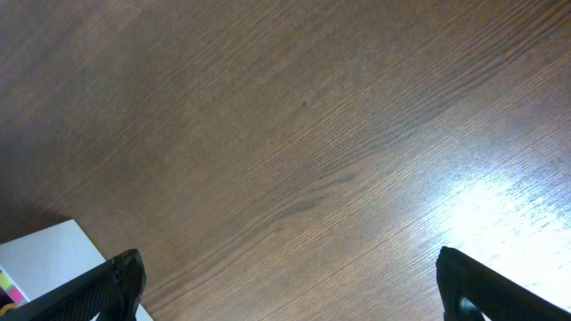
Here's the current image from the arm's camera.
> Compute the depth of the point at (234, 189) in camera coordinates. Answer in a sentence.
Relative to the camera, the point at (234, 189) sits at a depth of 0.316 m.
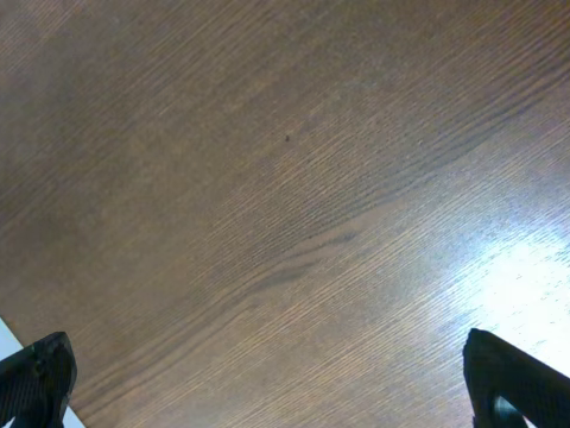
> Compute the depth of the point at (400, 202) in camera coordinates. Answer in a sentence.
Relative to the camera, the point at (400, 202) sits at a depth of 0.306 m.
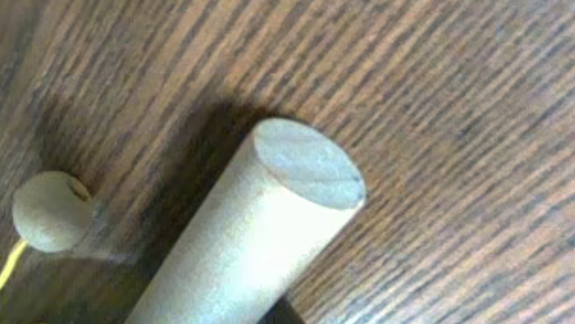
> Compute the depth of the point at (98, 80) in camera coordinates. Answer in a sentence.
Relative to the camera, the point at (98, 80) sits at a depth of 0.086 m.
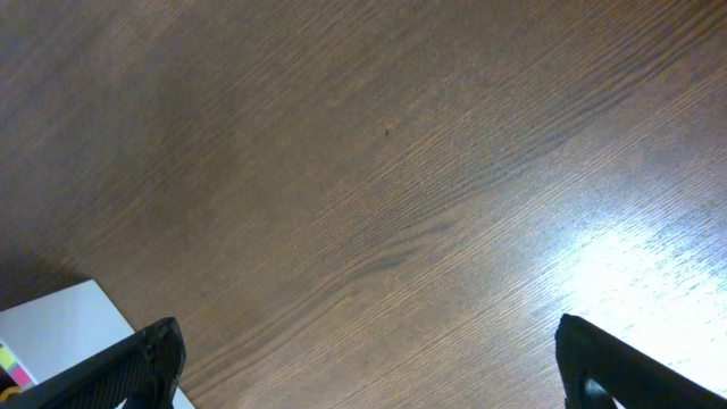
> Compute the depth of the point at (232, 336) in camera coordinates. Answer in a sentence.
Relative to the camera, the point at (232, 336) sits at a depth of 0.329 m.
